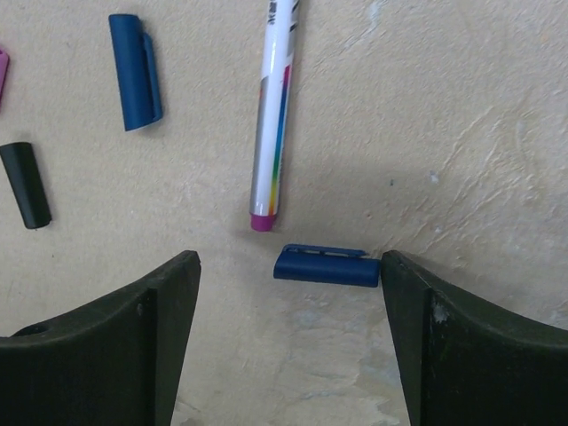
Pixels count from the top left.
Operator: The surface at (515, 293) and the surface at (109, 244): how much farther off is the second one? A rough figure will do. Write numbers in words.
Robot: Two inches
Operator: Tell me the distance between the surface at (286, 57) and the surface at (515, 293). A rough figure will do. Write numbers in words.
Robot: Five inches
Operator: More than 10 inches between the camera and the surface at (516, 184)? Reply YES or NO.
Robot: NO
Operator: Estimate the real-world distance between the surface at (109, 244) and the surface at (488, 375). A rough figure will do. Write numbers in words.
Robot: Seven inches
Operator: Find the depth of the surface at (286, 57). A rough figure will do. Write numbers in words.
Robot: Five inches
Operator: Compare the depth of the surface at (90, 332) and the surface at (427, 381); which is closer to the camera?
Robot: The surface at (90, 332)
Operator: What's the camera depth reading for the surface at (488, 375)? A rough figure will do. Write numbers in words.
Robot: Three inches
